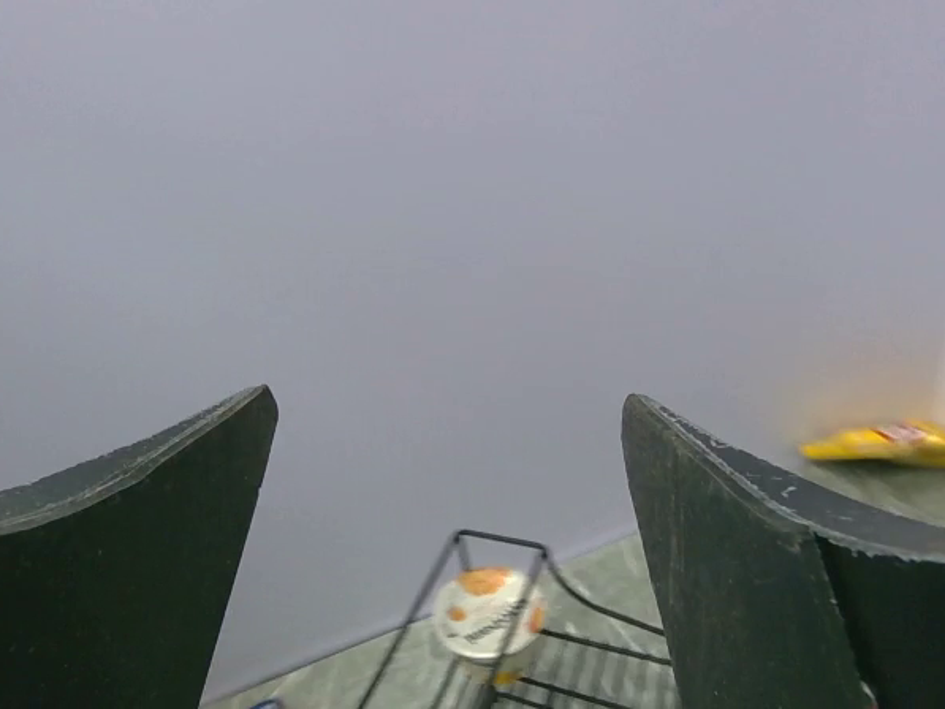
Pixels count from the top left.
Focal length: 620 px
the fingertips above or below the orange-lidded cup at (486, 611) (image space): Above.
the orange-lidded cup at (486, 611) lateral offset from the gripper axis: 2 cm right.
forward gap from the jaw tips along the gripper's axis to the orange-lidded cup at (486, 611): 7 cm.
